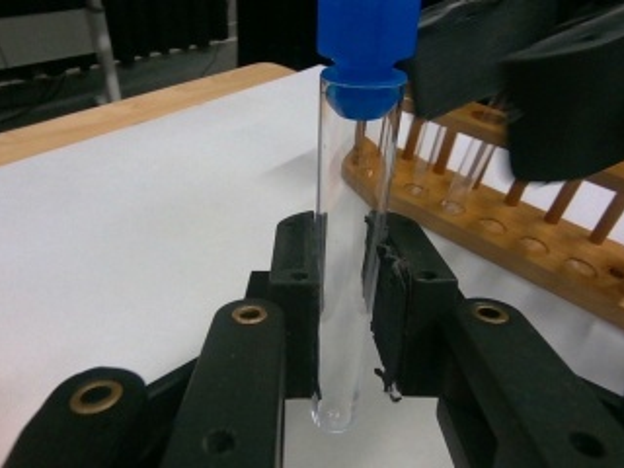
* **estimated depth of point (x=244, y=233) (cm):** 29.1
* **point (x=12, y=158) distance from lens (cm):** 36.6
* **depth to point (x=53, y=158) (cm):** 33.7
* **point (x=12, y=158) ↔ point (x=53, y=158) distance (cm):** 6.3
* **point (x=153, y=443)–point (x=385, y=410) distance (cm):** 16.1
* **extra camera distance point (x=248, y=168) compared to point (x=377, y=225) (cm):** 28.1
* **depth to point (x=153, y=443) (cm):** 6.1
